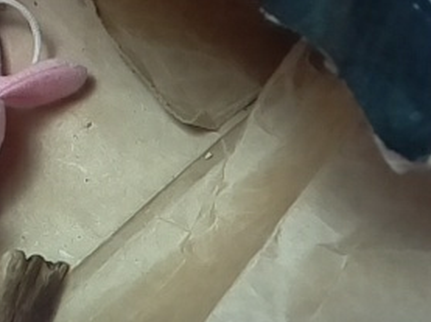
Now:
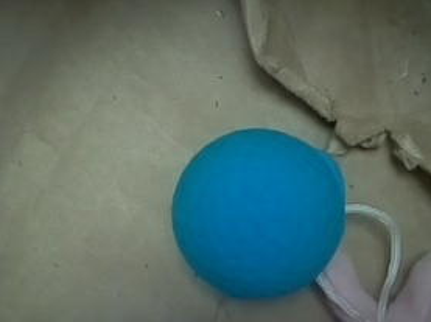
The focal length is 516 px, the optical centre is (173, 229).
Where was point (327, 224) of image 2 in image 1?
out of view
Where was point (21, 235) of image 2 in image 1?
out of view
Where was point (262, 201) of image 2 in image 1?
out of view
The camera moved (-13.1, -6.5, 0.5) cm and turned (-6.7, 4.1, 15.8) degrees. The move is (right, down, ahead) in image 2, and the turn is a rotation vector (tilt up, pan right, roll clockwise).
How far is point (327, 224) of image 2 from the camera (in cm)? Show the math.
In image 1: out of view, so can't triangulate
Depth by eye: about 11.3 cm
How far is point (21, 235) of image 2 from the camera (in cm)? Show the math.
In image 1: out of view, so can't triangulate
Depth by eye: about 13.8 cm
